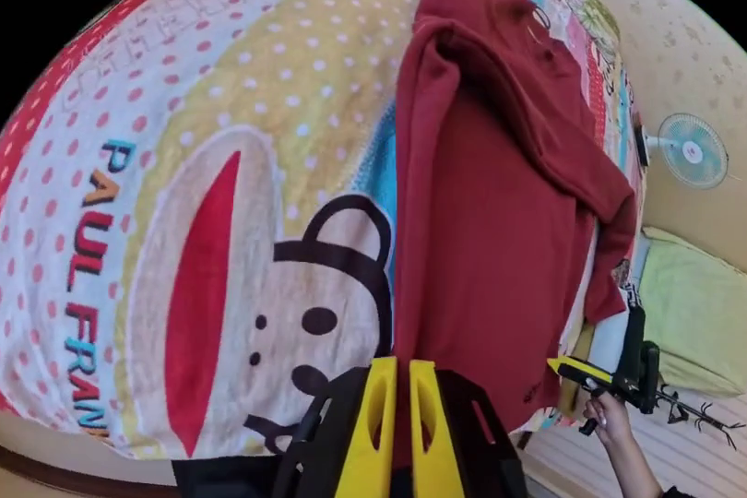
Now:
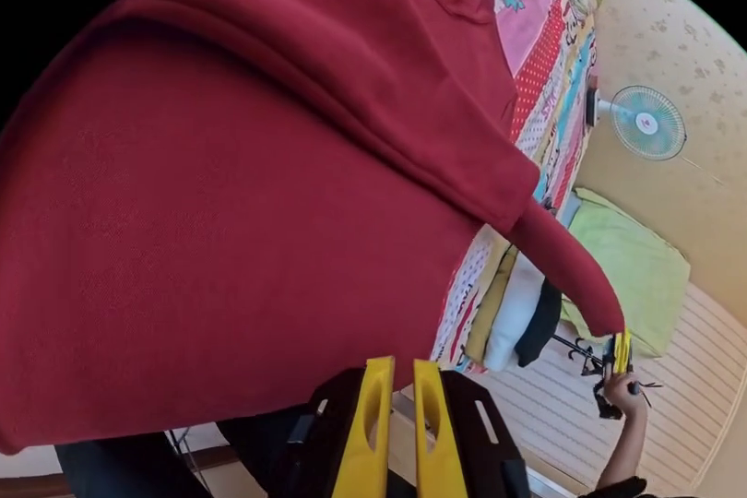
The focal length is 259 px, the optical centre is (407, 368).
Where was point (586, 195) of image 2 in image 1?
[655, 233]
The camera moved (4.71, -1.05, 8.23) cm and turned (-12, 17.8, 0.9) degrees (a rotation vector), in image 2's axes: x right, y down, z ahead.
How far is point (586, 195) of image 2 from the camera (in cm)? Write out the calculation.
In image 1: (655, 233)
Lens distortion: too large to triangulate
Estimated depth ≈ 159.8 cm
